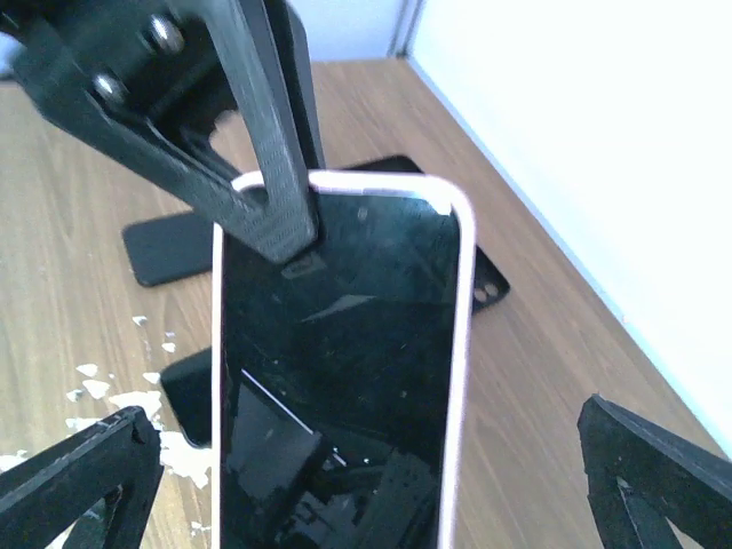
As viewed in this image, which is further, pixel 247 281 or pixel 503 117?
pixel 503 117

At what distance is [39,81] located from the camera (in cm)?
11.6

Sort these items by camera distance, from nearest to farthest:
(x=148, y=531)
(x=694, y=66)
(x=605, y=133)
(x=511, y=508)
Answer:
(x=148, y=531)
(x=511, y=508)
(x=694, y=66)
(x=605, y=133)

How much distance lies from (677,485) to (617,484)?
1.8 cm

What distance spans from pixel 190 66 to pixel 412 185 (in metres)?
0.071

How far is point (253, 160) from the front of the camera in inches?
19.81

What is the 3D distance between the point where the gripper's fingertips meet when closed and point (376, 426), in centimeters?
3.8

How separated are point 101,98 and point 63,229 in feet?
1.130

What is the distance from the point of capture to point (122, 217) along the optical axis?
420mm

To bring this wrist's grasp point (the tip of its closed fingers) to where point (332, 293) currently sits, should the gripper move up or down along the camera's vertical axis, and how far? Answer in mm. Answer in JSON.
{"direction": "up", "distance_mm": 28}

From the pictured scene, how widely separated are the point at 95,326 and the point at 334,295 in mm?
310

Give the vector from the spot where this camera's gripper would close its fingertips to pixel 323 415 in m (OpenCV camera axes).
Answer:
(-0.014, 0.009, 0.040)

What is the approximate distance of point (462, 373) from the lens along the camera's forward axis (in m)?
0.124

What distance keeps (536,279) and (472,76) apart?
0.329 metres

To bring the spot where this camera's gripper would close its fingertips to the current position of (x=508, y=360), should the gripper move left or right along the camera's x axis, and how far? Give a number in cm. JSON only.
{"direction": "right", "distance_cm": 13.6}

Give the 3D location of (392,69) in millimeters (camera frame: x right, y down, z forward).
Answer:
(39, -320, 689)

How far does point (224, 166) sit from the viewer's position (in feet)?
0.492

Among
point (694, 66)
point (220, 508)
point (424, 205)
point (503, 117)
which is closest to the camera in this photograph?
point (424, 205)

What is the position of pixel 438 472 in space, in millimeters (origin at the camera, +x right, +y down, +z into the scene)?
(21, 57, 130)

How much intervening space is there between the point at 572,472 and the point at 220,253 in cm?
37.5

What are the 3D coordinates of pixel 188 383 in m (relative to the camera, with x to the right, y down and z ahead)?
(-0.138, 0.082, 0.342)

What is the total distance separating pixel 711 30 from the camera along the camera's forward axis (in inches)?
15.14

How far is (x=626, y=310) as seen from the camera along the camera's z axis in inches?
20.61

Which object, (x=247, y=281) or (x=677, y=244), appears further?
(x=677, y=244)

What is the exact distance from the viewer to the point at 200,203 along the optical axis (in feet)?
0.414

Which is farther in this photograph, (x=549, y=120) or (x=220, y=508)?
(x=549, y=120)

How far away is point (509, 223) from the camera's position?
0.546m
